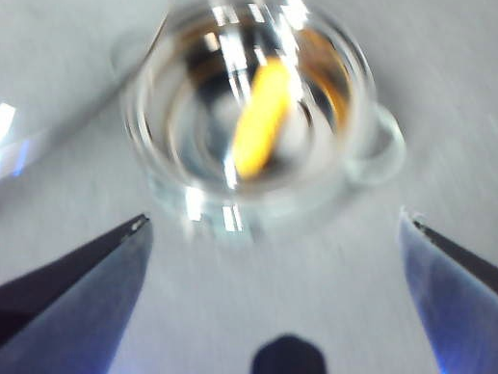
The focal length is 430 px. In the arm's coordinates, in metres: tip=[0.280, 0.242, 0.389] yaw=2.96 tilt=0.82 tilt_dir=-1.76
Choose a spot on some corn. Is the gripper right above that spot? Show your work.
Corn: pixel (261, 118)
Where the gripper would land: (279, 323)
Offset right in the image ≈ -0.021 m
Offset up in the image ≈ 0.191 m
Image right, in the arm's axes = (cos(yaw), sin(yaw)) = (cos(2.96), sin(2.96)) = (-0.984, 0.181)
Image up, in the arm's axes = (-sin(yaw), cos(yaw)) = (-0.181, -0.984)
Move = offset right × image right + offset up × image up = -0.021 × (-0.984, 0.181) + 0.191 × (-0.181, -0.984) = (-0.014, -0.192) m
Goal = tip + move = (0.280, 0.242) + (-0.014, -0.192) = (0.266, 0.050) m
Length of the move = √((-0.014)² + (-0.192)²) = 0.193 m
Lined up (within 0.02 m)? 0.193 ≥ 0.02, so no
